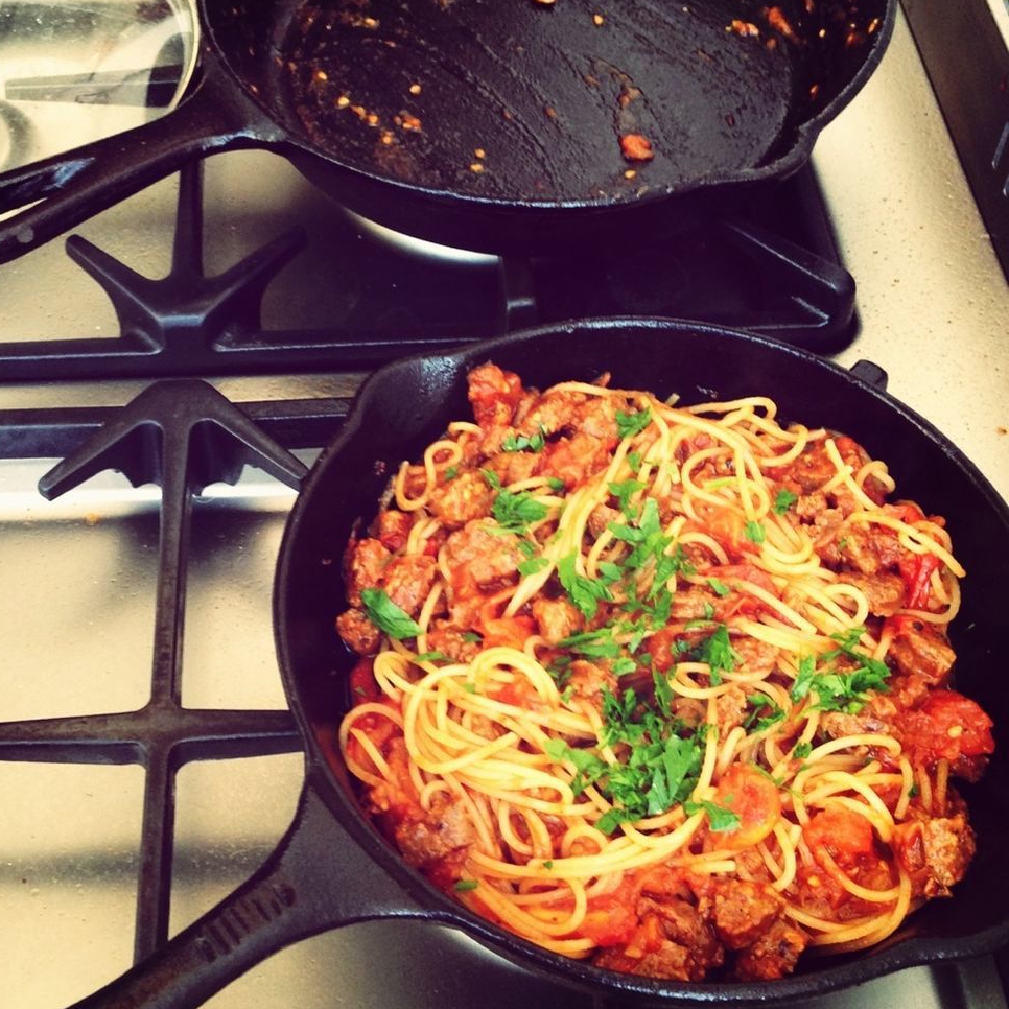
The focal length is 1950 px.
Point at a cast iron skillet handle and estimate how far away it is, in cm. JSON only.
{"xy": [97, 174], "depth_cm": 71.8}
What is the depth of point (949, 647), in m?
0.69
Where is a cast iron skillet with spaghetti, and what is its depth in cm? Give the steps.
Position in the image: (663, 678)
Edges: (374, 517), (967, 854)
Span in pixels = √((967 − 374)² + (854 − 517)²) = 682 px
Real span ≈ 24.0 cm
Depth = focal length × real span ÷ span in pixels = 1950 × 24.0 ÷ 682 = 68.6 cm
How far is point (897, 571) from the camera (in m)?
0.69
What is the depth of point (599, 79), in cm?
84.2
